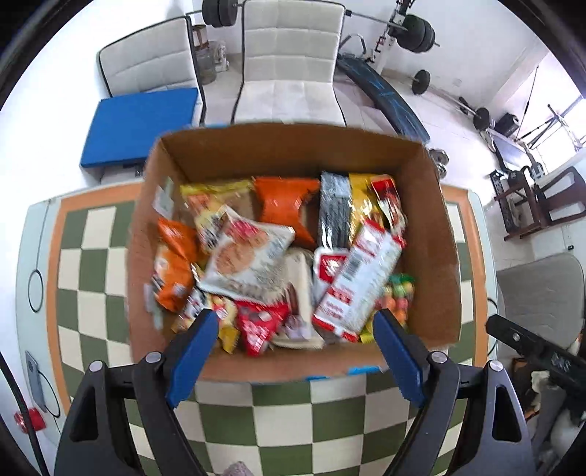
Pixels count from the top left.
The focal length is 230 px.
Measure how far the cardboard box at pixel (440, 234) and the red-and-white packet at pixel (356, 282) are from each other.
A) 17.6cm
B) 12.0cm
B)
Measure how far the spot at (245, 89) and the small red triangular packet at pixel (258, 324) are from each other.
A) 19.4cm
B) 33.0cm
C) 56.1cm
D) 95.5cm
D)
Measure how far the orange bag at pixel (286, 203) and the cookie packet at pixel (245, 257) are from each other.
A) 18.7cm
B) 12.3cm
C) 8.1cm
C)
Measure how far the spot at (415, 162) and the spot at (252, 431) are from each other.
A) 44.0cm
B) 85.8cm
A)
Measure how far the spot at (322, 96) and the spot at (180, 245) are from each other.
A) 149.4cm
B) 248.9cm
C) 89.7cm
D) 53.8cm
C)
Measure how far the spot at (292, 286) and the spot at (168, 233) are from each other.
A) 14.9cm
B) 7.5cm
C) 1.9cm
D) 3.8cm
A)
